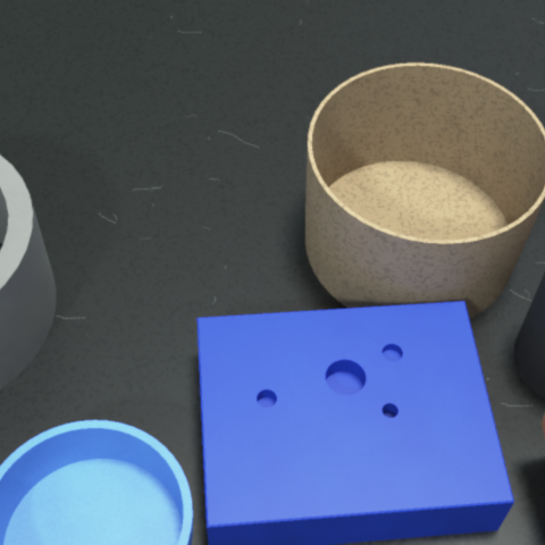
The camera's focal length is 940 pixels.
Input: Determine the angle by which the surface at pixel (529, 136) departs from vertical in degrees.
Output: 1
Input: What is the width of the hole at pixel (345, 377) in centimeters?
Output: 1.4
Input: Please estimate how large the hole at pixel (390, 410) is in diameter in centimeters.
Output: 0.5
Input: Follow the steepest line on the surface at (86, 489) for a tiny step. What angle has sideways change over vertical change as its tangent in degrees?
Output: 90
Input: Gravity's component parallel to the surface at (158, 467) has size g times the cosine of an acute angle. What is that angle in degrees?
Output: 4
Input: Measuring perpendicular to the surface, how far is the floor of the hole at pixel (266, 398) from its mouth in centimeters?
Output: 0.6
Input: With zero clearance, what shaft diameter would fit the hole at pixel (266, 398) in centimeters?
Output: 0.7
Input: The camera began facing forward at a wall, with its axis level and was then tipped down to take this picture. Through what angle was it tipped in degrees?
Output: 54
